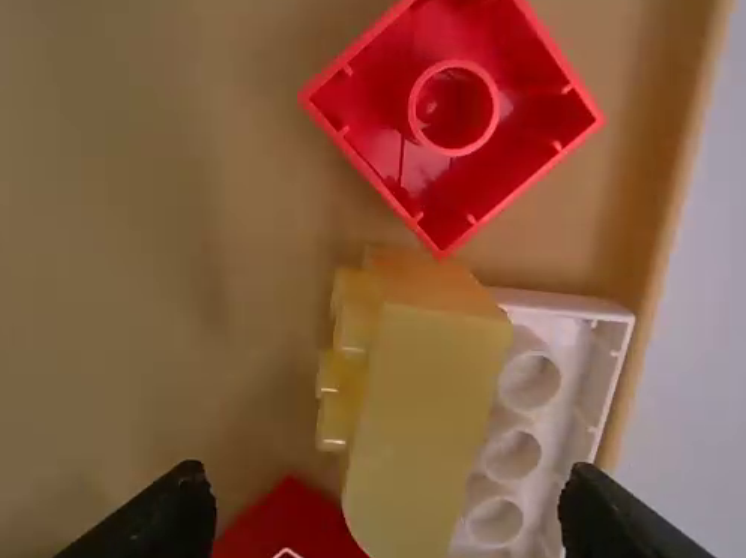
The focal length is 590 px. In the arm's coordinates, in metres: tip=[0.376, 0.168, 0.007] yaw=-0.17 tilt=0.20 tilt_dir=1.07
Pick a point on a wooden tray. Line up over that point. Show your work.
Wooden tray: at (117, 261)
Where the gripper would land: (385, 495)
Gap right in the image ~ -0.047 m
Gap up in the image ~ 0.035 m
Image right, in the arm's axes = (cos(yaw), sin(yaw)) = (cos(-0.17), sin(-0.17)) = (0.986, -0.169)
Image up, in the arm's axes = (-sin(yaw), cos(yaw)) = (0.169, 0.986)
Move = gap right * image right + gap up * image up = -0.047 * (0.986, -0.169) + 0.035 * (0.169, 0.986) = (-0.040, 0.042) m
Target = tip + move = (0.376, 0.168) + (-0.040, 0.042) = (0.336, 0.210) m
Length of the move = sqrt((-0.040)**2 + 0.042**2) = 0.058 m
Already lined up (within 0.02 m)? 0.058 >= 0.02, so no
